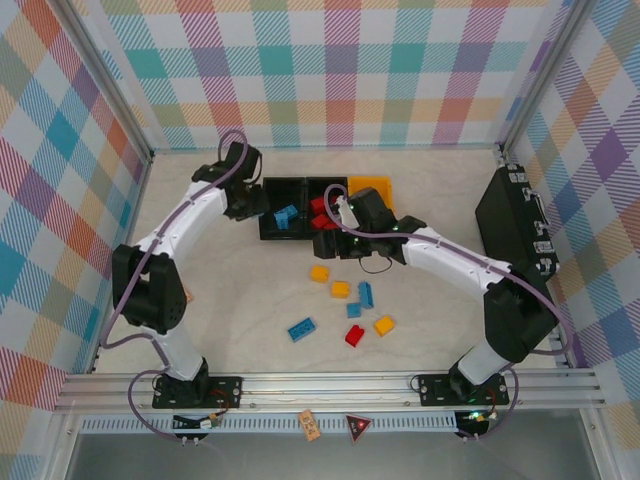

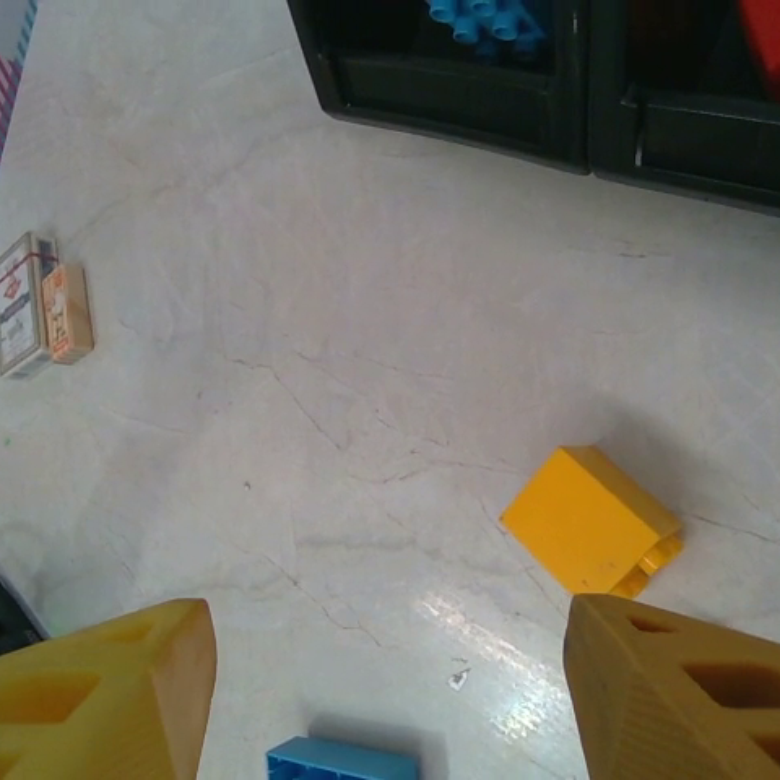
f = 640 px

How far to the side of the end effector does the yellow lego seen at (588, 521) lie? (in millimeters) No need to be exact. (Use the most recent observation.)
60 mm to the right
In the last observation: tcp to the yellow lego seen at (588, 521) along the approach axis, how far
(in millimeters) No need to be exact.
83 mm
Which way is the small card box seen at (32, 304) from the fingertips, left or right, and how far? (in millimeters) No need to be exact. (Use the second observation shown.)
233 mm to the left
